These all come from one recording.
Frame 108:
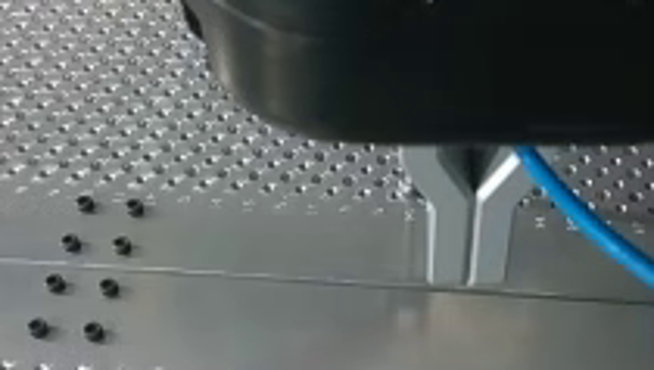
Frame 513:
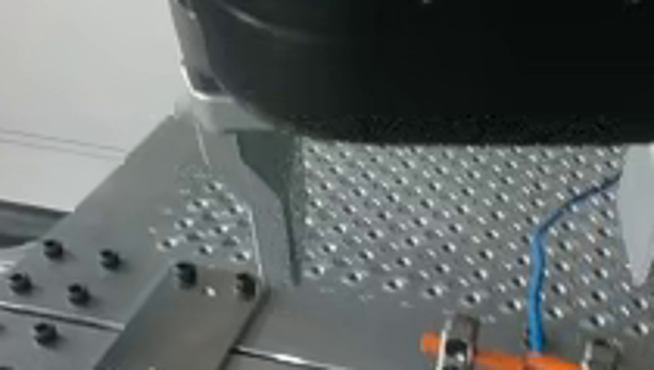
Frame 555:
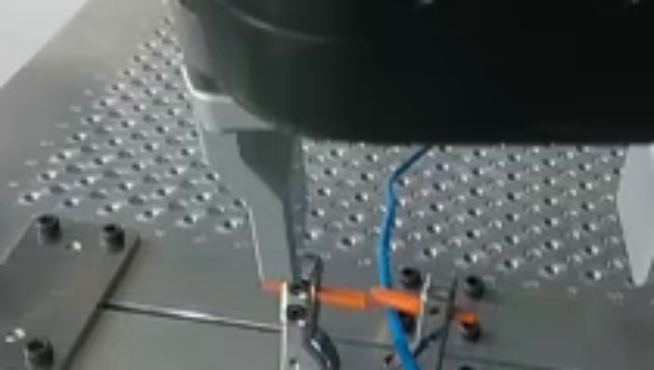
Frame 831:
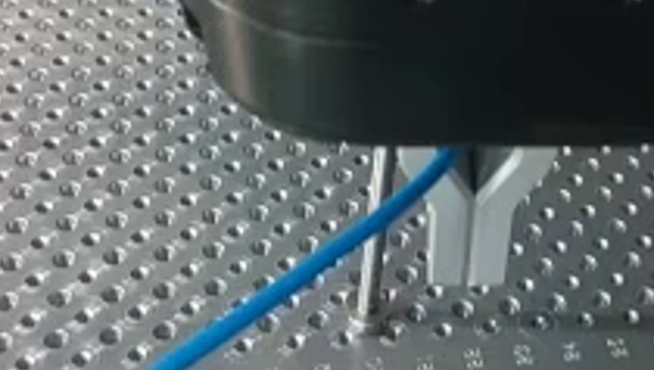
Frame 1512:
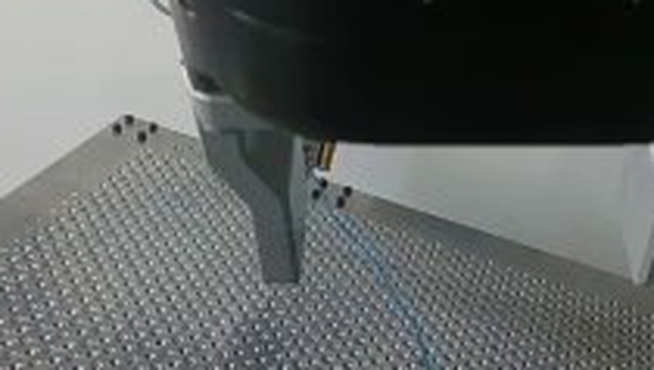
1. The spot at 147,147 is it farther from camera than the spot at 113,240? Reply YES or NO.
YES
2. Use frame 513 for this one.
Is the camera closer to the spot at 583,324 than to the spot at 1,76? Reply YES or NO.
YES
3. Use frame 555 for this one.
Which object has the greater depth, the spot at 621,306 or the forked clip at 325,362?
the spot at 621,306
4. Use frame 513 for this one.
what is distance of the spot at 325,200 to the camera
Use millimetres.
532 millimeters
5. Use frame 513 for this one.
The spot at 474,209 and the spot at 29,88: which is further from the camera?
the spot at 29,88
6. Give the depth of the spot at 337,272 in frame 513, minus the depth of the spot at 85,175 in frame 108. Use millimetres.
-134 millimeters
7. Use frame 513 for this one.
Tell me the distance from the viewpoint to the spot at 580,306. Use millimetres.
455 millimeters
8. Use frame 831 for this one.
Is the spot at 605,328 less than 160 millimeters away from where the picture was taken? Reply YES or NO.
NO
